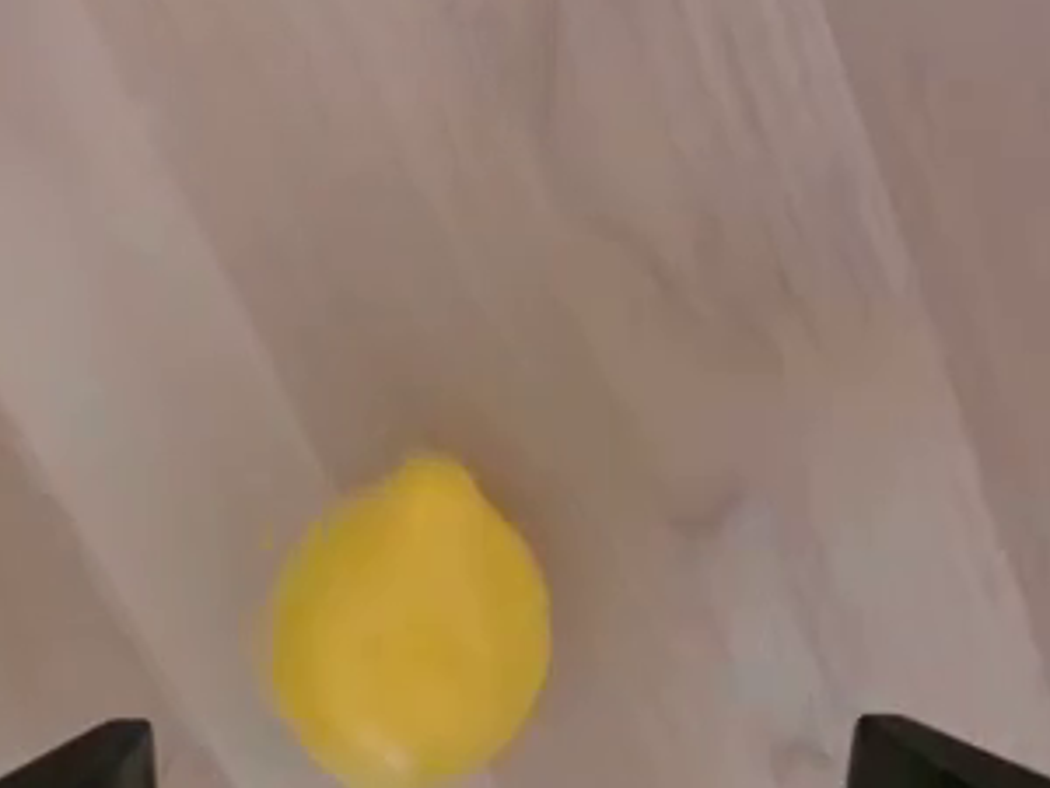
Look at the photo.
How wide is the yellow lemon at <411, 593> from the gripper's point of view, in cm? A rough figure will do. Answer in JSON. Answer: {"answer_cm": 4}
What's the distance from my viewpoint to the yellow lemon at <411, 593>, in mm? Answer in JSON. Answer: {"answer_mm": 159}
